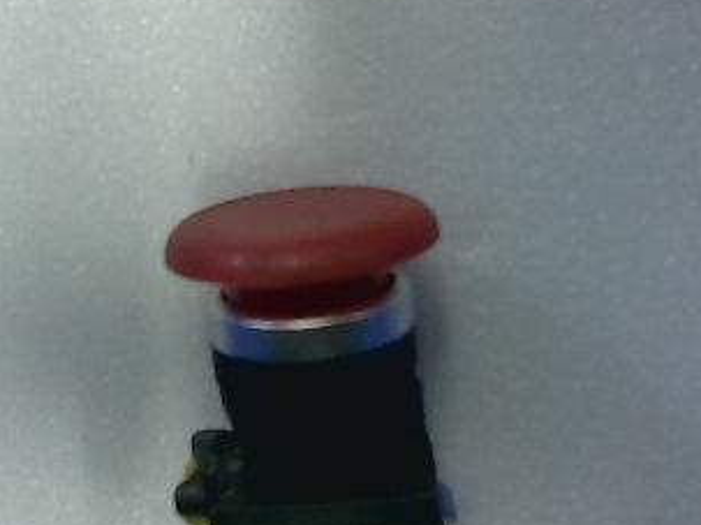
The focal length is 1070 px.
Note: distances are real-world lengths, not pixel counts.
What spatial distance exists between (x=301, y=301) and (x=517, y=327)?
4.6cm

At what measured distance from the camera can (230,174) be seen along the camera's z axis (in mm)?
168

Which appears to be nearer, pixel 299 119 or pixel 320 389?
pixel 320 389

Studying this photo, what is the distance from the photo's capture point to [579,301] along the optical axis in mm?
173

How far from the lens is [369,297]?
14.4 centimetres

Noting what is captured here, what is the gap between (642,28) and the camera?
0.537ft

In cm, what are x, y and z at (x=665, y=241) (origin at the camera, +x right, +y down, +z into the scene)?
(4.9, -0.3, 17.1)

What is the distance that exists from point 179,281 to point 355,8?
0.168 ft

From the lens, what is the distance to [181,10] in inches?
6.40

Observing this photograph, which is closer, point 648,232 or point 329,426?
point 329,426

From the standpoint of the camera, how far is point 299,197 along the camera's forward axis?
0.523 ft

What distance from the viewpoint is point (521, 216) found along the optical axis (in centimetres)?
17.0

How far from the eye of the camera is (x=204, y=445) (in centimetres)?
16.5

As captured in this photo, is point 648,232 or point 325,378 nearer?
point 325,378

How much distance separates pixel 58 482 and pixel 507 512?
7.4cm

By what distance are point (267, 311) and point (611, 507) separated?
0.239 ft

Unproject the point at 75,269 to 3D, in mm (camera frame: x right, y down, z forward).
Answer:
(-44, 1, 170)

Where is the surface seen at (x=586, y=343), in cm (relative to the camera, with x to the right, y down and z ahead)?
(3.7, 1.3, 17.4)

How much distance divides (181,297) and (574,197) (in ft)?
0.210

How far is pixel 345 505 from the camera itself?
147 millimetres
